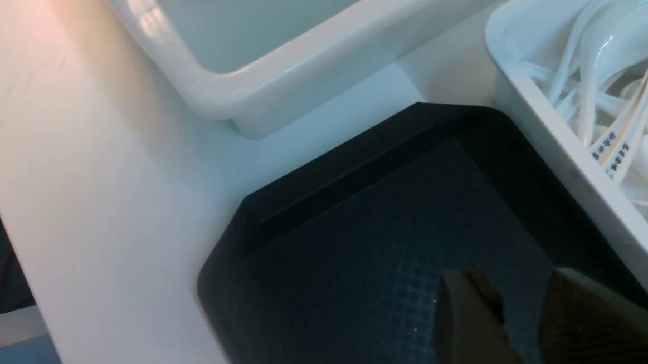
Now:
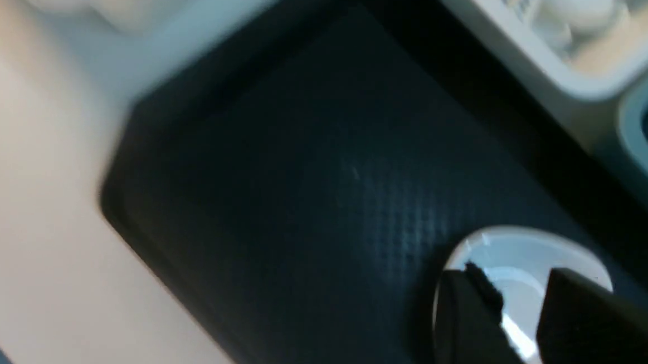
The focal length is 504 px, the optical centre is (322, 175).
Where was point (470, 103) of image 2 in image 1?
[554, 247]
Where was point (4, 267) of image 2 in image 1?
[103, 333]
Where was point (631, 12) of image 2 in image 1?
out of view
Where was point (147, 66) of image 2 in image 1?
[260, 171]
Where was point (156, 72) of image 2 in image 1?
[266, 177]
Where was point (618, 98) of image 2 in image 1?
out of view
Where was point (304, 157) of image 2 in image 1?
[387, 274]
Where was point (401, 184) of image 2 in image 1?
hidden
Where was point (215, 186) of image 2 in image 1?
[301, 289]
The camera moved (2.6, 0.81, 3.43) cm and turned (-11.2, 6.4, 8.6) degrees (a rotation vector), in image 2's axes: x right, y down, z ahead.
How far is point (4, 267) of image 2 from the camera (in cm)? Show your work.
Match in image 1: (103, 333)
Lens distortion: small
Without the rotation = (103, 333) rotated by (11.2, -6.4, -8.6) degrees = (65, 270)
Parallax in x = 65 − 4 = 61 px
Pixels from centre = 65 − 322 = -257 px
Depth = (focal length × move right − pixels from centre × move ahead) / parallax = (504 × 2.6 − (-257) × 3.43) / 61 = (1310.4 − (-881.51)) / 61 = 2191.91 / 61 = 35.9 cm
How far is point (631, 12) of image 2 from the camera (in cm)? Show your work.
Match in image 1: out of view, so can't triangulate
Estimated depth ≈ 37.8 cm
